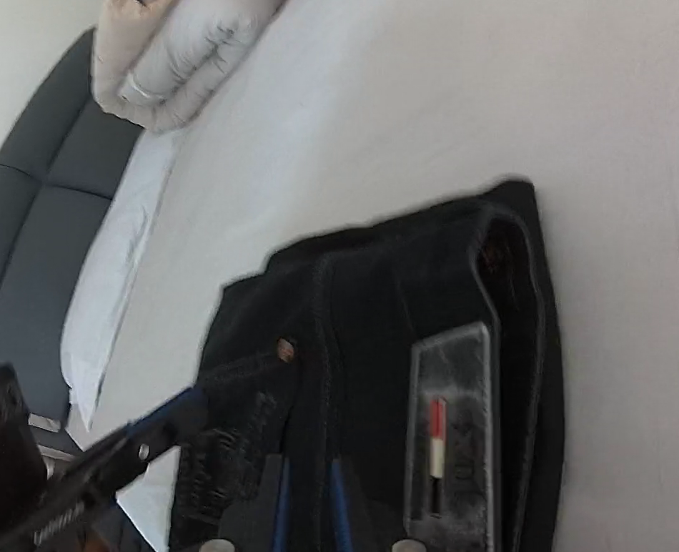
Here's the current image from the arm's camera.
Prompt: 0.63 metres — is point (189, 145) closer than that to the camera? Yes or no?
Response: No.

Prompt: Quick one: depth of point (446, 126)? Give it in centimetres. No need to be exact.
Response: 25 centimetres.

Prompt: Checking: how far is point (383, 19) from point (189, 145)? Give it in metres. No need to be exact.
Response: 0.85 metres.

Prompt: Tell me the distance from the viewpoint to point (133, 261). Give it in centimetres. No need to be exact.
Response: 116 centimetres.

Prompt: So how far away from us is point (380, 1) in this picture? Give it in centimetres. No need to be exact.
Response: 43 centimetres.

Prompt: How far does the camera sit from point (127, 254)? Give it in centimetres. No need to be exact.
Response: 119 centimetres.

